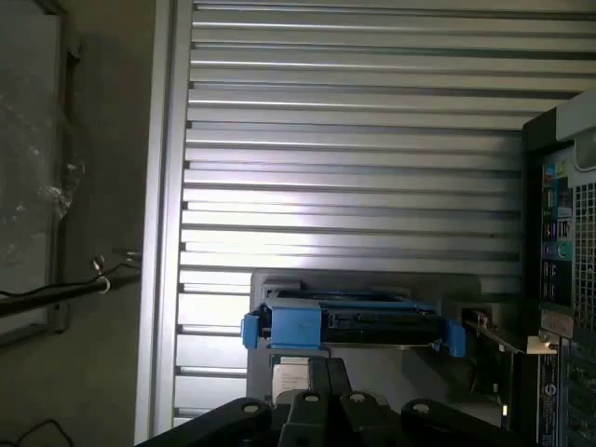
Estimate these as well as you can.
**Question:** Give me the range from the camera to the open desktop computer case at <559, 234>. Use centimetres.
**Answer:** 30.5

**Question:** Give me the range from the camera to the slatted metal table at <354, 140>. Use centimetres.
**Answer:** 35.4

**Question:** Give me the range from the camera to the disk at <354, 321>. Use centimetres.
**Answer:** 19.5

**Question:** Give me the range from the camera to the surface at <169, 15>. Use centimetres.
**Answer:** 36.6

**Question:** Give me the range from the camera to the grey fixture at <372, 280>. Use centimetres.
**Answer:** 34.5

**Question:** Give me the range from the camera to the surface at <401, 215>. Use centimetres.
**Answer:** 34.9

